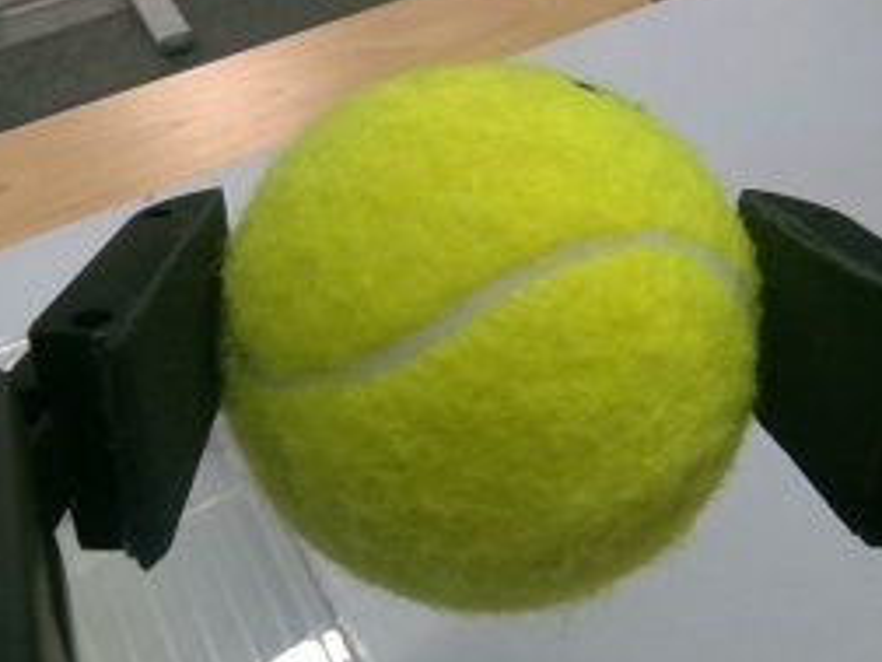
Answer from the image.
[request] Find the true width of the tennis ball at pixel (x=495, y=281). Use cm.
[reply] Approx. 5.2 cm
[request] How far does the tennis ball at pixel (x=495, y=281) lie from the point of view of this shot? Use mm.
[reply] Approx. 61 mm
